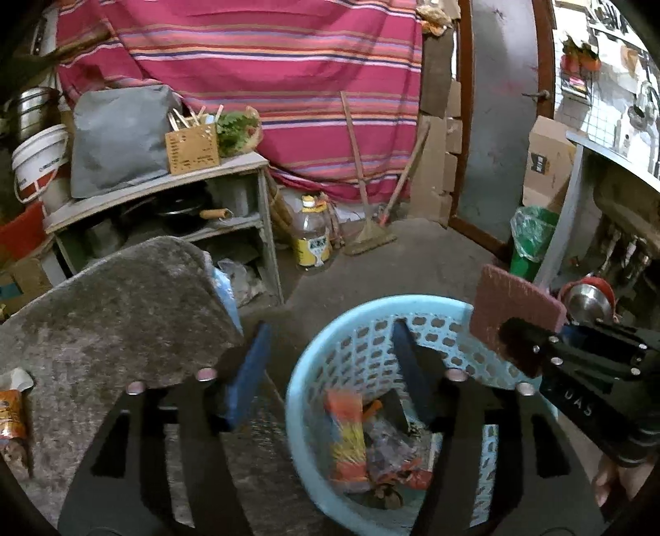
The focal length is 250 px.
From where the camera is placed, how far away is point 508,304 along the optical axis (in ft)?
0.496

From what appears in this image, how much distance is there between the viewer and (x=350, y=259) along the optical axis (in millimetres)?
1238

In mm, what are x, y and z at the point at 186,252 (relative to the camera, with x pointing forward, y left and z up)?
(386, 245, 18)

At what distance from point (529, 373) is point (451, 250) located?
1.327 metres

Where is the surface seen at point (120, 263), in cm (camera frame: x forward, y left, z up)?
(32.4, 35.6, -0.1)

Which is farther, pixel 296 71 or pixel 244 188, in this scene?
pixel 296 71

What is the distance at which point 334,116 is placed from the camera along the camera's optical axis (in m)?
1.097

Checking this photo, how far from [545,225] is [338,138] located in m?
0.999

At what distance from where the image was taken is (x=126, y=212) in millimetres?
664

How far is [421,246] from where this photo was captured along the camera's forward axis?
1357 mm

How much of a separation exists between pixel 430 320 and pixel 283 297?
808 mm

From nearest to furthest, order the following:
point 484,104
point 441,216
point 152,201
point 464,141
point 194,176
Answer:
1. point 194,176
2. point 152,201
3. point 484,104
4. point 464,141
5. point 441,216

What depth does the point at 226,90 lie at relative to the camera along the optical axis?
797 millimetres

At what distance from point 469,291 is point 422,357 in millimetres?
1135

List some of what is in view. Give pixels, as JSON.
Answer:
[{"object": "orange wrapper", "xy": [10, 412]}]

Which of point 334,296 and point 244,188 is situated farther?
point 334,296

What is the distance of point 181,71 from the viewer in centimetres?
65.9

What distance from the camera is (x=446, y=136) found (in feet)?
4.282
